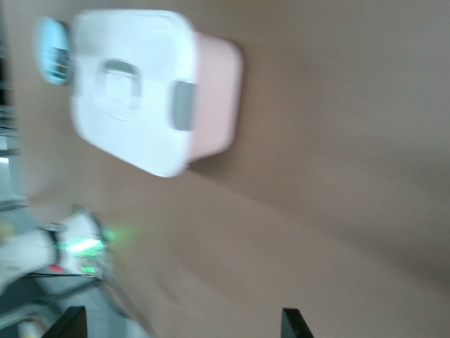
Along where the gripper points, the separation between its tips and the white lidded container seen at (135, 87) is 38.9 cm.
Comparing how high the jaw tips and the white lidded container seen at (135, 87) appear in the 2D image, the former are lower.
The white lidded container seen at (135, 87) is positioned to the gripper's left.
